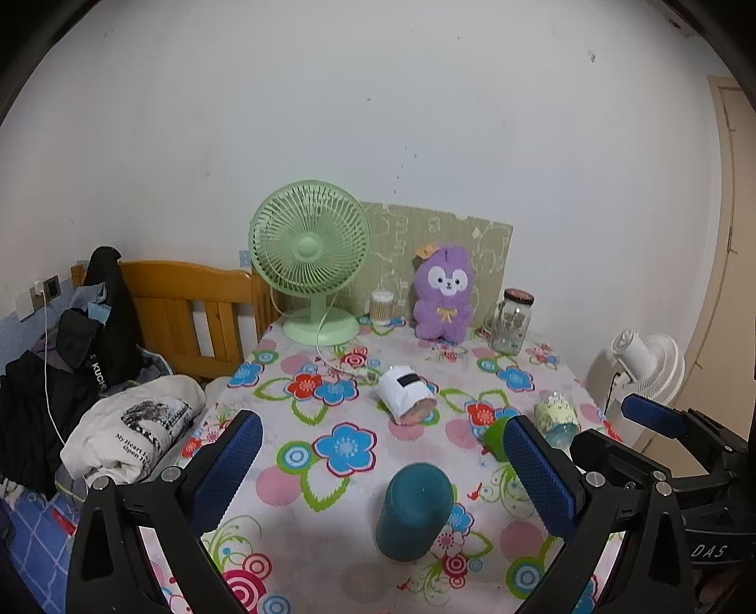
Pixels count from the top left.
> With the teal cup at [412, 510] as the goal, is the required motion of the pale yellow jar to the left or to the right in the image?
left
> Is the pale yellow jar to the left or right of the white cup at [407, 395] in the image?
right
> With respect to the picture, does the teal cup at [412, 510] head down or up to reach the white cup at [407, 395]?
up
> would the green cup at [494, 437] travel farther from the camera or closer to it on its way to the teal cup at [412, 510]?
closer
